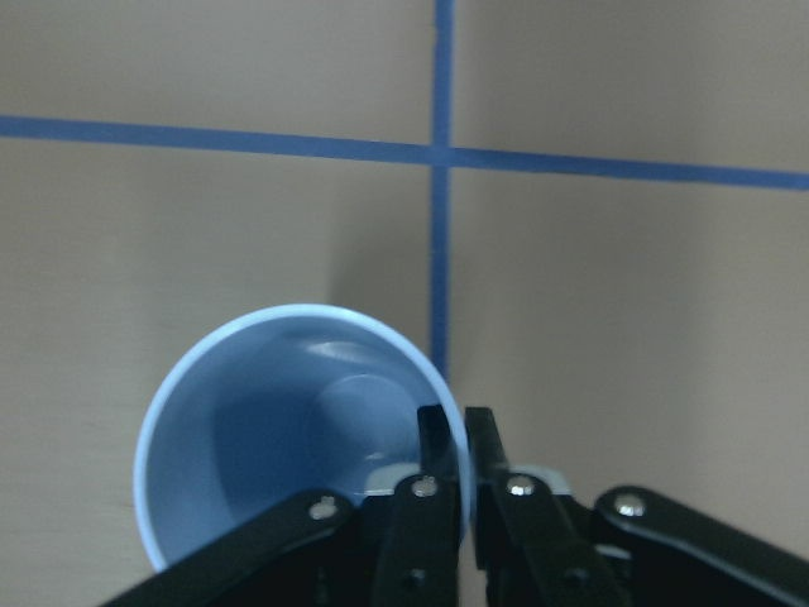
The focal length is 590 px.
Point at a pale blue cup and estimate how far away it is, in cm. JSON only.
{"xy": [298, 397], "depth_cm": 21.3}
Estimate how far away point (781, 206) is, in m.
0.321
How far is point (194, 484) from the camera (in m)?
0.162
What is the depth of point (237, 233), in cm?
28.3
